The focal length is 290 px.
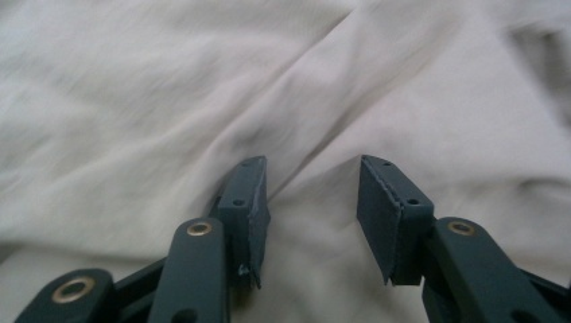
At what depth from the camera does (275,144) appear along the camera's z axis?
0.13 meters

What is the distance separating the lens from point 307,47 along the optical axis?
167mm

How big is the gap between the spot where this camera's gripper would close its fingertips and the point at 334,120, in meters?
0.04

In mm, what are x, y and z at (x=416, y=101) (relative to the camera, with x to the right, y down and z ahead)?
(75, -34, 164)

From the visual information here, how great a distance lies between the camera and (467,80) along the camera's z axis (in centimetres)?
17.4

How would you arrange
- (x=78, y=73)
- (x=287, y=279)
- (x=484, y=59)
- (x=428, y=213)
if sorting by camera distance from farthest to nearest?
(x=484, y=59) > (x=78, y=73) > (x=287, y=279) > (x=428, y=213)

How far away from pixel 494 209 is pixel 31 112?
207mm

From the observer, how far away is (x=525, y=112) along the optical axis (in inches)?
6.60

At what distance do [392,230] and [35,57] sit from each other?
0.17 meters

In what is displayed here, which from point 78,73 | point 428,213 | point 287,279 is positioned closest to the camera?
point 428,213

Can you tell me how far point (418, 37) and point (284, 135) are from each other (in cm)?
11.3

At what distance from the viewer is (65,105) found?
129 millimetres

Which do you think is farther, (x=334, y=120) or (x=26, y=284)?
(x=334, y=120)

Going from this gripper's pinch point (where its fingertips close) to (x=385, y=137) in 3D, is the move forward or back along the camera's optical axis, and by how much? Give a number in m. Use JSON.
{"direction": "forward", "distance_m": 0.030}

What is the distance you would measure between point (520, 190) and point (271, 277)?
5.07 inches

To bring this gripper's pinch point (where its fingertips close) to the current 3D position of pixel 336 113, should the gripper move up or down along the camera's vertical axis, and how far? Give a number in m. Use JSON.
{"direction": "up", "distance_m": 0.030}

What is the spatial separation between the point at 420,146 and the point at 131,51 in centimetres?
15.0

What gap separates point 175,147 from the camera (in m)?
0.13

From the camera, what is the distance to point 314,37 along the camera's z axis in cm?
17.0

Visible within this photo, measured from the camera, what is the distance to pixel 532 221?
13.1 cm

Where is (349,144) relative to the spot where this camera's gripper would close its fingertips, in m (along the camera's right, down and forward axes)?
(0.019, -0.014, 0.023)

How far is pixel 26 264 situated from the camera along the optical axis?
0.10 m

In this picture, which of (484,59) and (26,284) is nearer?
(26,284)

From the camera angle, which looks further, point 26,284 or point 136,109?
point 136,109

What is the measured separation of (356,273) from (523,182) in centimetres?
10.4

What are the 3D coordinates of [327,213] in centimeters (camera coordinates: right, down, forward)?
(1.9, 2.3, 12.6)

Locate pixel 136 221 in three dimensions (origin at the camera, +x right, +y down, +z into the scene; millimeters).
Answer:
(-57, 24, 113)
